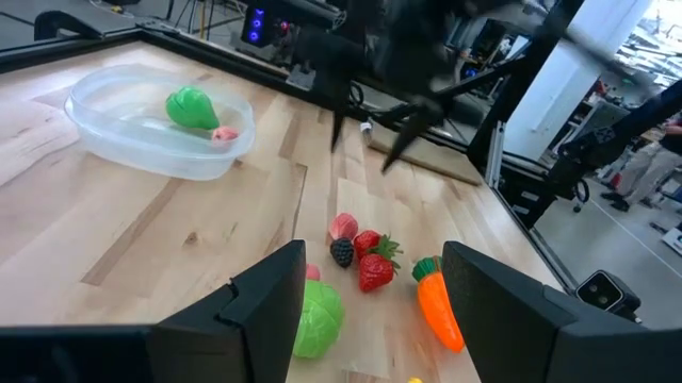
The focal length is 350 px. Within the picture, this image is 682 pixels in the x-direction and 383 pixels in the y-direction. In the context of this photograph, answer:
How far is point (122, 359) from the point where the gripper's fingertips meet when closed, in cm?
8.1

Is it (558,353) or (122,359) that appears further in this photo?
(558,353)

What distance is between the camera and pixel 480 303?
8.3 centimetres

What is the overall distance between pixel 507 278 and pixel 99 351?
0.249ft

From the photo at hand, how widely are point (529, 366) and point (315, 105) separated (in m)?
0.670

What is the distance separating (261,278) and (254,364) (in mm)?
19

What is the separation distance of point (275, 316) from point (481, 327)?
49mm

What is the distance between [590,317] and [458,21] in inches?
10.00

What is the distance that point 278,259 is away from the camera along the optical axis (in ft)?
0.296

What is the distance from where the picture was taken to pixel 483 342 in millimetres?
82

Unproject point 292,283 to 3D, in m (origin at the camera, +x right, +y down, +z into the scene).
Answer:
(-0.013, 0.022, 0.087)

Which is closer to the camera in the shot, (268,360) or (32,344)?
(32,344)

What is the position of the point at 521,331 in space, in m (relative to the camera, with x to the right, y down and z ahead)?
(0.035, 0.027, 0.068)

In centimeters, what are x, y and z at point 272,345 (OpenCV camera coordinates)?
(-1.5, 3.2, 7.4)

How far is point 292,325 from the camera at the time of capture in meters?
0.089

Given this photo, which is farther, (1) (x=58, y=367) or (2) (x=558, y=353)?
(2) (x=558, y=353)

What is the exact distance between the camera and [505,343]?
0.240 feet

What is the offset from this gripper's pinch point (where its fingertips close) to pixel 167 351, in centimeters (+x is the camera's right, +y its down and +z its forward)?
(-3.0, -0.2, -7.2)

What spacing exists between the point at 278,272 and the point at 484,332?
0.167ft

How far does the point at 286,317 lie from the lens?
0.273 feet

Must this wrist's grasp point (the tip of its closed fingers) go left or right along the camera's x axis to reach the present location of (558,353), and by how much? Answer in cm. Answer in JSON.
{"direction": "right", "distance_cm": 2.6}

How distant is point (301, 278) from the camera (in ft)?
0.318

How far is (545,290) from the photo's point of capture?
7.2cm

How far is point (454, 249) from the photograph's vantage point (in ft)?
0.325
